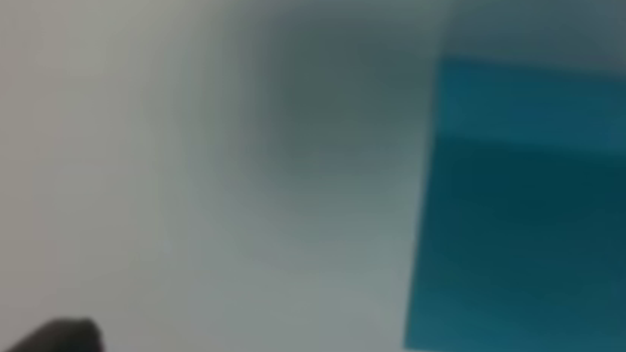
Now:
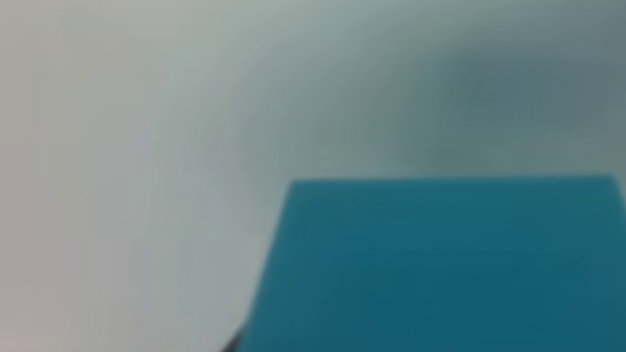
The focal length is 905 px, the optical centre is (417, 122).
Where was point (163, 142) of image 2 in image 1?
[208, 77]
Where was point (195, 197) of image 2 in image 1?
[254, 118]
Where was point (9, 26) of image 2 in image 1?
[46, 20]
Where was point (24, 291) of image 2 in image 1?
[142, 267]
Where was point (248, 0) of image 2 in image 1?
out of view
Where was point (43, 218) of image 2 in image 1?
[135, 189]
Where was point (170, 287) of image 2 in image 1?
[263, 214]
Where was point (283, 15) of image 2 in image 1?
out of view
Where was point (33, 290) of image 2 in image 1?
[149, 262]
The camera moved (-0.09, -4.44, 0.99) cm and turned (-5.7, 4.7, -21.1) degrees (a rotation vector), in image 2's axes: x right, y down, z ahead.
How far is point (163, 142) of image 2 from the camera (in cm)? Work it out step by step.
In image 1: (208, 77)
Lens distortion: small
With the camera's turn undone = (208, 77) rotated by (5.7, -4.7, 21.1) degrees = (175, -103)
Disparity in y = -103 - 142 = -245 px
Pixels from centre = -103 - 122 = -225 px
Depth = (focal length × move down - pixels from centre × move ahead) / disparity = (905 × (-4.44) - (-225) × 0.99) / (-245) = (-4018.2 - (-222.75)) / (-245) = -3795.45 / (-245) = 15.5 cm
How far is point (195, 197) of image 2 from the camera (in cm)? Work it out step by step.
In image 1: (254, 118)
Lens distortion: small
With the camera's turn undone = (254, 118) rotated by (5.7, -4.7, 21.1) degrees = (205, -45)
Disparity in y = -45 - 197 = -242 px
Pixels from centre = -45 - 122 = -167 px
Depth = (focal length × move down - pixels from centre × move ahead) / disparity = (905 × (-4.44) - (-167) × 0.99) / (-242) = (-4018.2 - (-165.33)) / (-242) = -3852.87 / (-242) = 15.9 cm
